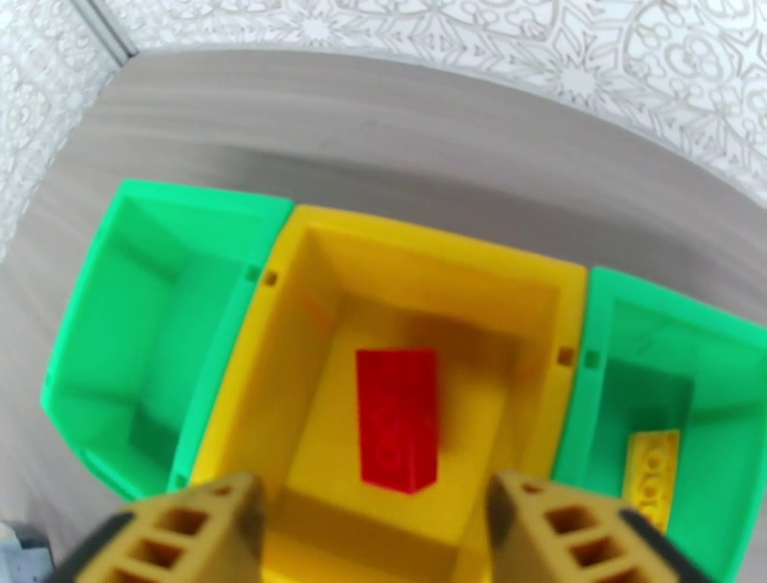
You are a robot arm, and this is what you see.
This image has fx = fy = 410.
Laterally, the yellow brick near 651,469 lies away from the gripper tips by 140 mm to the right.
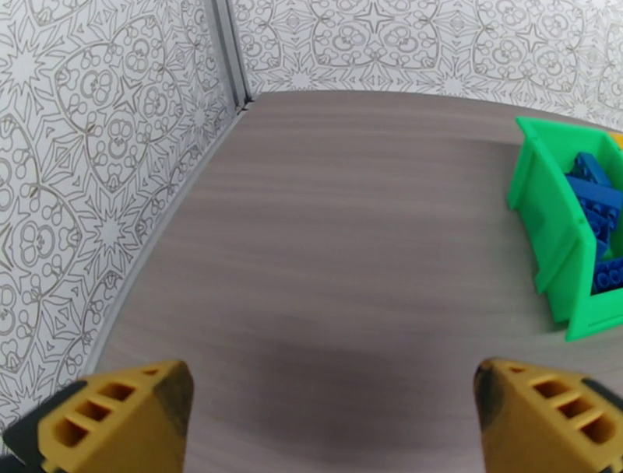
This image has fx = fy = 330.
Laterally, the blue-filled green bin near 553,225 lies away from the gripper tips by 164 mm to the right.
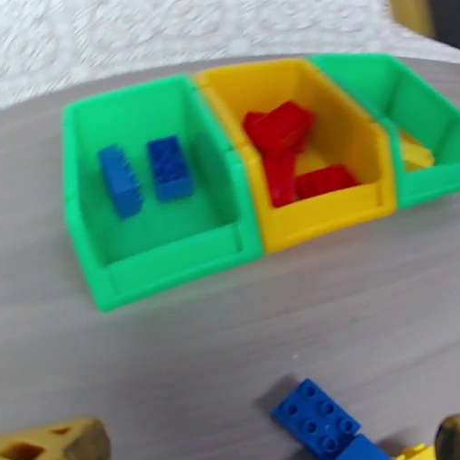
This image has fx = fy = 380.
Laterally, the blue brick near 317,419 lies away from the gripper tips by 31 mm to the right.
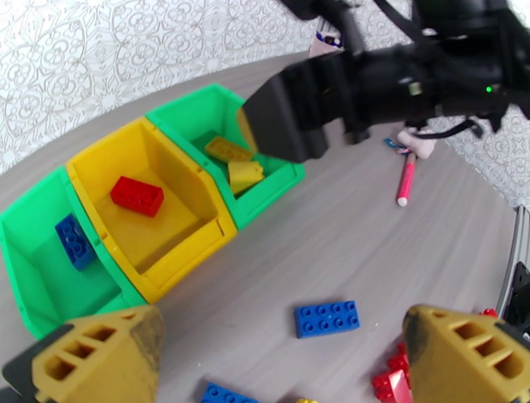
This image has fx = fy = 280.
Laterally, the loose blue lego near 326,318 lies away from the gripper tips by 48 mm to the right.
